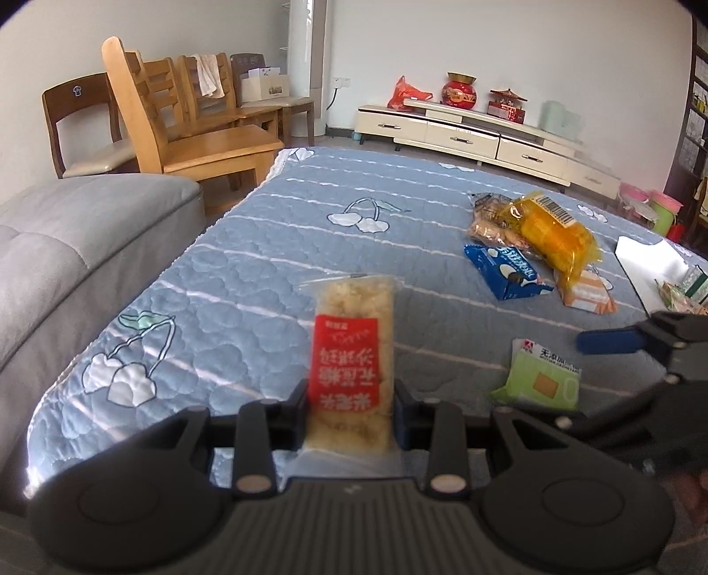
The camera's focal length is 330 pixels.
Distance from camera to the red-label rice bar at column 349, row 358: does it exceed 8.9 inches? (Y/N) N
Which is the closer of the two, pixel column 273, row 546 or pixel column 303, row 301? Pixel column 273, row 546
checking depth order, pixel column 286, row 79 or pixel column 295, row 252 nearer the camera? Pixel column 295, row 252
